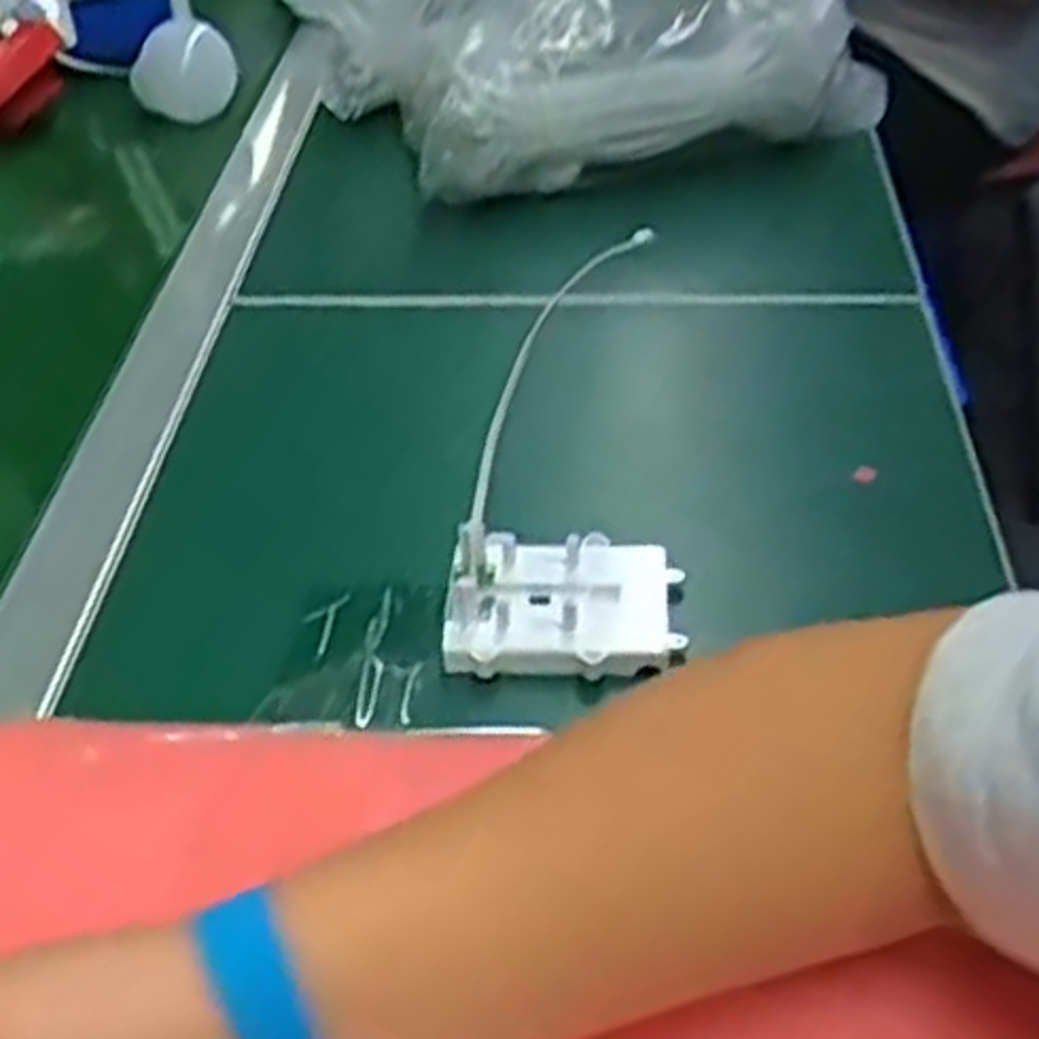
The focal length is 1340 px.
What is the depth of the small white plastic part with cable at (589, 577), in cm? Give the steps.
Edge pixels: (604, 249), (625, 679)
Actual size ≈ 15.5 cm
Size in pixels = √((625 − 604)² + (679 − 249)²) = 431 px
Depth = focal length × actual size ÷ size in pixels = 1340 × 15.5 ÷ 431 = 48.2 cm
